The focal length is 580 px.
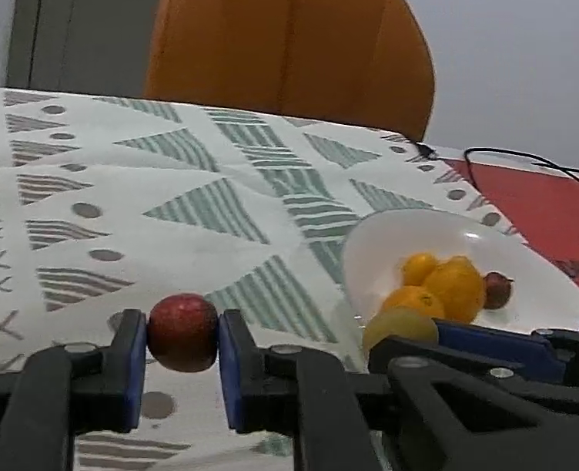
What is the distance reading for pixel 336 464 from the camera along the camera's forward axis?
70 mm

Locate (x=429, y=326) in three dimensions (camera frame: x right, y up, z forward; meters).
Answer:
(0.050, -0.032, 0.196)

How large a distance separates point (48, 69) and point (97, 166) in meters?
1.38

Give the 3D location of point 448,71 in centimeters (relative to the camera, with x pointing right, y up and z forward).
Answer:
(37.8, 36.7, 125.7)

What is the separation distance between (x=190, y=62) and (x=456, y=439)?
0.64 metres

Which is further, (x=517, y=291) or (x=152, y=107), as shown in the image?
(x=152, y=107)

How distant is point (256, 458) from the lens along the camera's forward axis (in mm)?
235

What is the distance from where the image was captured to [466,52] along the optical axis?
47.20 inches

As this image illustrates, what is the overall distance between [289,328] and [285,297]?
0.02m

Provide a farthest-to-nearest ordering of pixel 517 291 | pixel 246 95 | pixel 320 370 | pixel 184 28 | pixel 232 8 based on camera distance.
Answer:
pixel 246 95 > pixel 232 8 > pixel 184 28 > pixel 517 291 > pixel 320 370

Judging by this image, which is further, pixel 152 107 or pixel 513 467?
pixel 152 107

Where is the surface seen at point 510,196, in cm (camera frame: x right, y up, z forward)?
(24.6, 3.8, 60.2)

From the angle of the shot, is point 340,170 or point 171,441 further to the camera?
point 340,170

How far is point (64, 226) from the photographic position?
30.7cm

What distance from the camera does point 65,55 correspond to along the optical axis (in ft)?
5.05

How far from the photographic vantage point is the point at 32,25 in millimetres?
1444

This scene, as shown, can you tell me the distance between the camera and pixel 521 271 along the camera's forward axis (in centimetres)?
39.4

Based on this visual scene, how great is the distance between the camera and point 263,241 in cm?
36.4

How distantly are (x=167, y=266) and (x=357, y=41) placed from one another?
0.64 meters

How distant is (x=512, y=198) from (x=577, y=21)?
1.875 ft

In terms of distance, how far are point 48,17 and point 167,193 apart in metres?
1.37

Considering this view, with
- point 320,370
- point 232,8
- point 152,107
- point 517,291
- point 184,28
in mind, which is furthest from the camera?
point 232,8

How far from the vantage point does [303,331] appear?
1.016 feet
